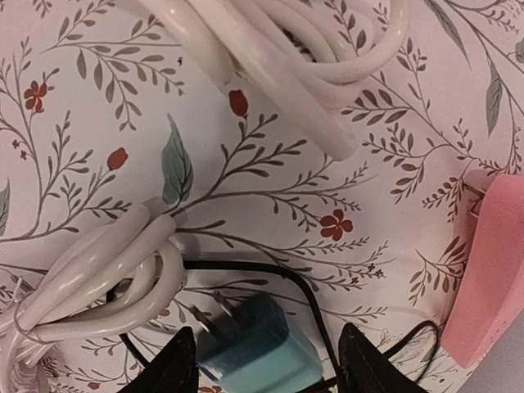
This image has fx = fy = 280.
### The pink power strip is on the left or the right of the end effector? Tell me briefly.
I'm going with right.

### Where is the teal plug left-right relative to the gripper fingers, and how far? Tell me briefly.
Close to 0.005 m left.

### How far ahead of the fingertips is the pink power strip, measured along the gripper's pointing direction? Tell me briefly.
About 0.006 m, forward only.

